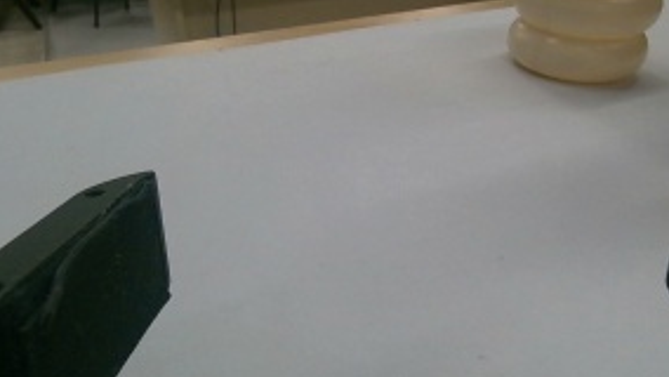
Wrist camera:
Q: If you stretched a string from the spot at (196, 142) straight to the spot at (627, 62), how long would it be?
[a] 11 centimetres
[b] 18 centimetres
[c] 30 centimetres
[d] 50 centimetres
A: c
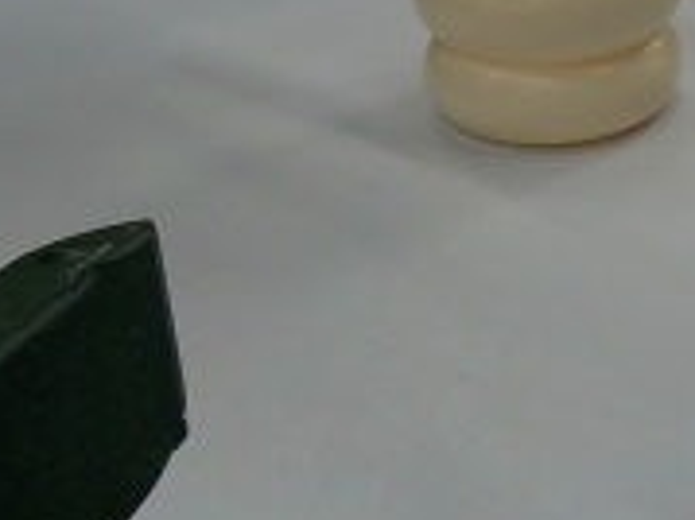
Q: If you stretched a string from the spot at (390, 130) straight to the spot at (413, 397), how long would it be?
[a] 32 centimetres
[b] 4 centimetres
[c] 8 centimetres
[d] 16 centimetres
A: d
